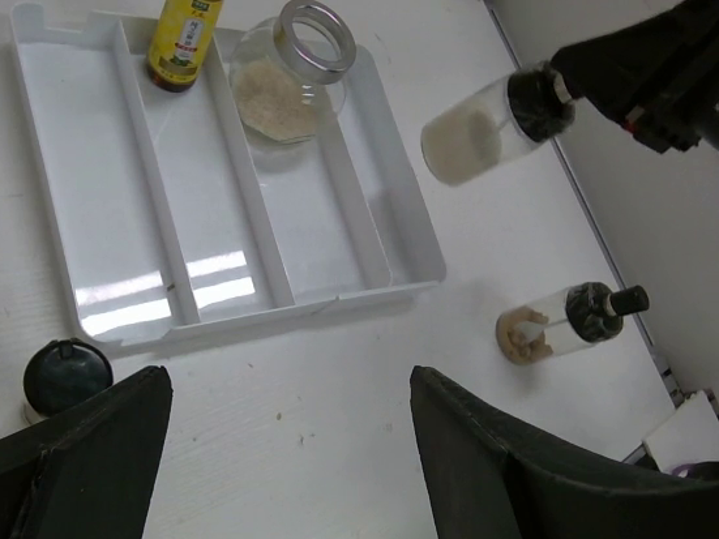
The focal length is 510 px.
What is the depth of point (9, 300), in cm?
33.7
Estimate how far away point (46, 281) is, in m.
0.352
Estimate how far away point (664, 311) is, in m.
0.735
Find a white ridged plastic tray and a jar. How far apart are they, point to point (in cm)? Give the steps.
White ridged plastic tray: at (191, 238), depth ≈ 41.2 cm
Jar: at (286, 77), depth ≈ 40.6 cm
Gap in the image plane ≈ 14.9 cm
Depth gap = 41.2 − 40.6 = 0.6 cm
Distance = √(gap in the image plane² + depth gap²) = √(14.9² + 0.6²) = 14.9 cm
